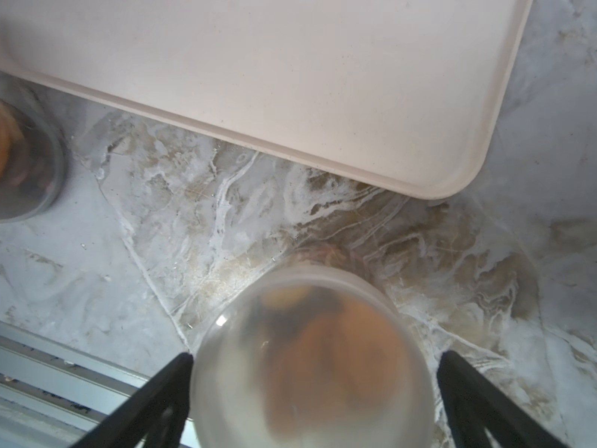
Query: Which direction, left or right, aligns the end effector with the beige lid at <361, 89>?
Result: right
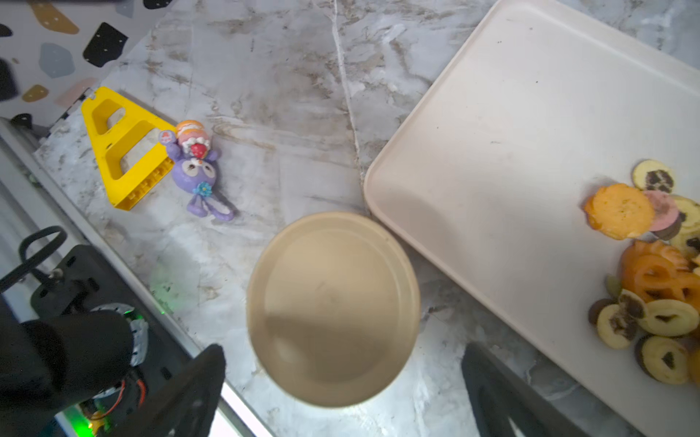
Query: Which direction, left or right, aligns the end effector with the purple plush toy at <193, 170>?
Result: left
